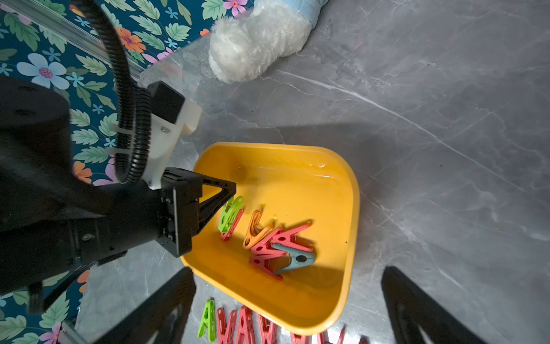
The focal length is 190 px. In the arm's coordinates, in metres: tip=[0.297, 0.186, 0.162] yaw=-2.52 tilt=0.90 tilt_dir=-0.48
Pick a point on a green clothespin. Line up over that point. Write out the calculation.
Green clothespin: pixel (230, 211)
Going straight down, the gripper lands at: (348, 253)
Offset right in the image ≈ -0.165 m
Offset up in the image ≈ 0.050 m
Image right, in the arm's axes = (cos(yaw), sin(yaw)) = (cos(-2.52), sin(-2.52)) = (-0.813, -0.582)
Image up, in the arm's axes = (-sin(yaw), cos(yaw)) = (0.582, -0.813)
Move = offset right × image right + offset up × image up = -0.165 × (-0.813, -0.582) + 0.050 × (0.582, -0.813) = (0.163, 0.055) m
New position = tip + move = (0.297, 0.186) + (0.163, 0.055) = (0.460, 0.241) m
Length of the move = √(0.163² + 0.055²) = 0.172 m
Lined up to begin with (within 0.02 m)? 0.172 ≥ 0.02, so no
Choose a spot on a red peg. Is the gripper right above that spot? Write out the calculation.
Red peg: pixel (226, 331)
Going straight down, the gripper lands at: (348, 253)
Offset right in the image ≈ -0.171 m
Offset up in the image ≈ -0.100 m
Image right, in the arm's axes = (cos(yaw), sin(yaw)) = (cos(-2.52), sin(-2.52)) = (-0.813, -0.582)
Image up, in the arm's axes = (-sin(yaw), cos(yaw)) = (0.582, -0.813)
Move = offset right × image right + offset up × image up = -0.171 × (-0.813, -0.582) + (-0.100) × (0.582, -0.813) = (0.081, 0.181) m
New position = tip + move = (0.297, 0.186) + (0.081, 0.181) = (0.378, 0.367) m
Length of the move = √(0.081² + 0.181²) = 0.198 m
Lined up (within 0.02 m)? 0.198 ≥ 0.02, so no
